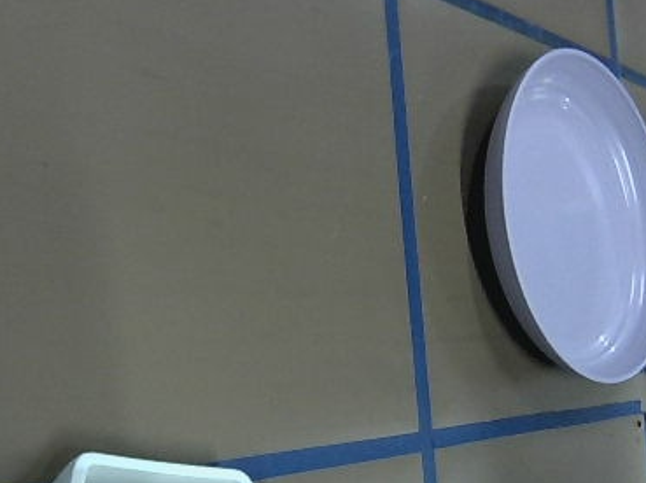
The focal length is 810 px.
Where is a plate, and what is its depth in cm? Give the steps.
Position in the image: (578, 205)
Edges: (563, 49), (593, 378)
Size in the image = sqrt((593 - 563)^2 + (378 - 49)^2) = 330 px
Actual size ≈ 19.3 cm
Depth = focal length * actual size / size in the image = 810 * 19.3 / 330 = 47.4 cm
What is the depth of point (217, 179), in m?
0.324
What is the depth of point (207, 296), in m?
0.316
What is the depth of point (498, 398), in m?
0.444
